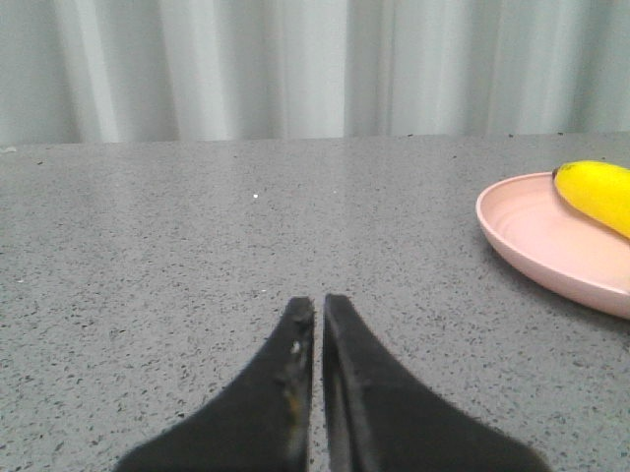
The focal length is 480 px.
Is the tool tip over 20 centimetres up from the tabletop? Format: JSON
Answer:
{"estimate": false}
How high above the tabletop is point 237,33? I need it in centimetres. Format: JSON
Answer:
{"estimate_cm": 13.3}
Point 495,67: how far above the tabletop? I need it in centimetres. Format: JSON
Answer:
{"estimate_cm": 8.8}
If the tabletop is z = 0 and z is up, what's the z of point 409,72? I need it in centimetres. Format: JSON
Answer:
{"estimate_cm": 8.4}
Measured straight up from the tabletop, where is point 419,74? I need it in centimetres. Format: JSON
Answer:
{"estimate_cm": 8.1}
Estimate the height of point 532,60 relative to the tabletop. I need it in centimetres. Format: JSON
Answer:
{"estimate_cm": 9.6}
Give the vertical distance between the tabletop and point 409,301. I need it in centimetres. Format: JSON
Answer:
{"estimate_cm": 0.0}
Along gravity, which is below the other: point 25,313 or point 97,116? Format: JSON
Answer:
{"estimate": "point 25,313"}
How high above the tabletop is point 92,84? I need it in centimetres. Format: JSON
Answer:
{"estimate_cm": 7.6}
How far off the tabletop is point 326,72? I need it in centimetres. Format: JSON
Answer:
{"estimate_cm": 8.6}
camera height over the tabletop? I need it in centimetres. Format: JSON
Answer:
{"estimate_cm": 15.9}
